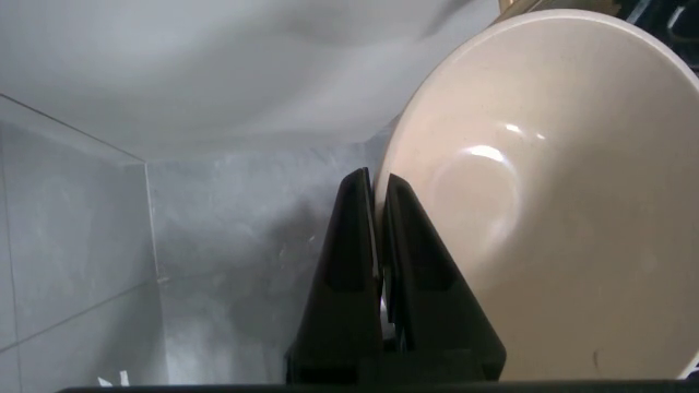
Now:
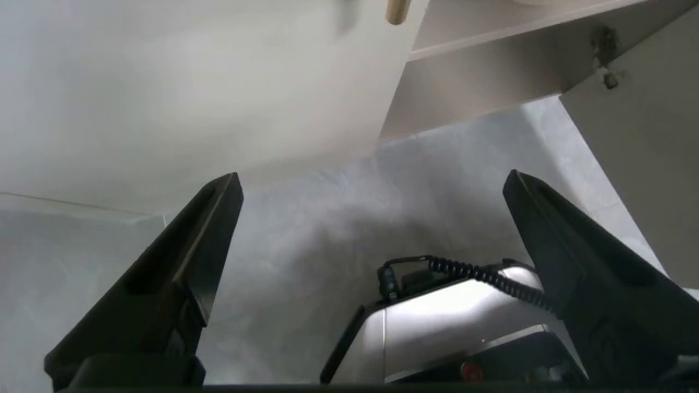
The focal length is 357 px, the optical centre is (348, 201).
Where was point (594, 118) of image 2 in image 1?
hidden
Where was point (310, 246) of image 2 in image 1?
[291, 216]
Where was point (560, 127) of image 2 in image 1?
hidden
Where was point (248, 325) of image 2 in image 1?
[218, 284]
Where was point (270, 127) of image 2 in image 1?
[310, 101]
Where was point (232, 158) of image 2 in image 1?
[258, 122]
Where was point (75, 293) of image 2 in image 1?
[75, 226]
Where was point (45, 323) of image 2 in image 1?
[52, 251]
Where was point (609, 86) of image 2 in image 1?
hidden
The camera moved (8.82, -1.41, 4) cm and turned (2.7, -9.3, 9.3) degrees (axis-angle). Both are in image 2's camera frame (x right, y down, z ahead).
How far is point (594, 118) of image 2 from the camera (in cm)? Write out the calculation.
Match in image 1: hidden, so can't triangulate
Depth: about 61.1 cm
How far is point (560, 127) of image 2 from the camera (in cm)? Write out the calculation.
Match in image 1: hidden, so can't triangulate
Depth: about 77.7 cm
